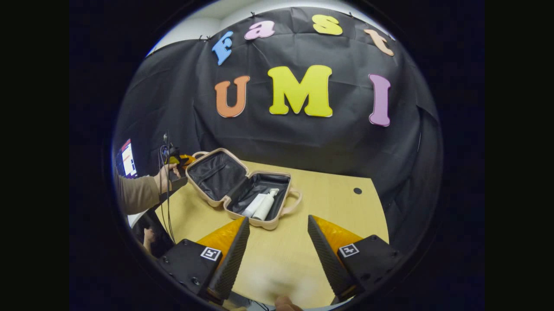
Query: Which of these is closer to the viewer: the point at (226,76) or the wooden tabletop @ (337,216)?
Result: The wooden tabletop @ (337,216).
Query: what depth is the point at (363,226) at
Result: 453 millimeters.
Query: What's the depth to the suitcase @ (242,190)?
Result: 631 millimeters.
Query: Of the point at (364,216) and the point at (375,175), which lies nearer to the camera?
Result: The point at (364,216).
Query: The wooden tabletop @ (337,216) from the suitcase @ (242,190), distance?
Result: 444 millimeters.
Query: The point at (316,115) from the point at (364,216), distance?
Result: 632 millimeters.
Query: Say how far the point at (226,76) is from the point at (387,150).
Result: 1200 millimeters.
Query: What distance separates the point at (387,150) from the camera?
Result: 635 millimeters.
